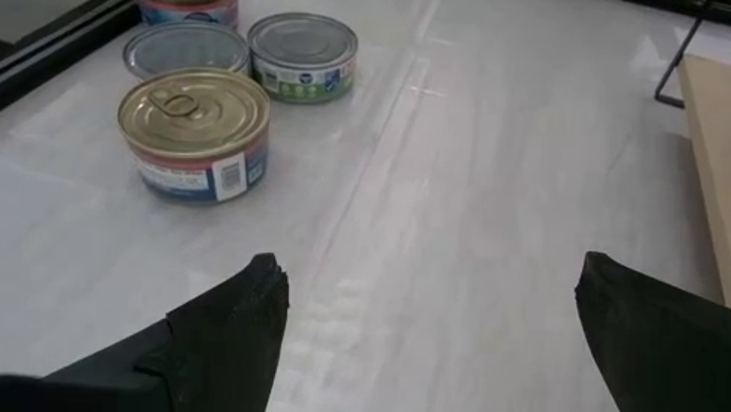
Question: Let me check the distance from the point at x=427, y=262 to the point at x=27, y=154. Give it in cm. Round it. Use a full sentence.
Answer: The point at x=27, y=154 lies at a distance from the point at x=427, y=262 of about 26 centimeters.

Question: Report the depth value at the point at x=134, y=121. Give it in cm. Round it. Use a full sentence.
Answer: The point at x=134, y=121 lies at roughly 28 centimeters from the camera.

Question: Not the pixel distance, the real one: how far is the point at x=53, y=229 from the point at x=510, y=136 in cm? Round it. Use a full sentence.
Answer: Taking depth into account, the point at x=53, y=229 and the point at x=510, y=136 are 32 centimeters apart.

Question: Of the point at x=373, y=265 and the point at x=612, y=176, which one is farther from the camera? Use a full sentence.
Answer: Of the point at x=612, y=176 and the point at x=373, y=265, the camera is farther from the point at x=612, y=176.

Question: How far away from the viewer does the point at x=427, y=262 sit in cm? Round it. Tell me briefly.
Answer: The depth of the point at x=427, y=262 is 29 centimeters.

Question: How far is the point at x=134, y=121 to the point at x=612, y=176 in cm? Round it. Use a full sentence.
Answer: A straight line from the point at x=134, y=121 to the point at x=612, y=176 would be 33 centimeters long.

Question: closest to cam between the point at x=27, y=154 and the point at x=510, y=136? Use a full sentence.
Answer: Looking at the point at x=27, y=154 and the point at x=510, y=136, the camera sits closer to the point at x=27, y=154.

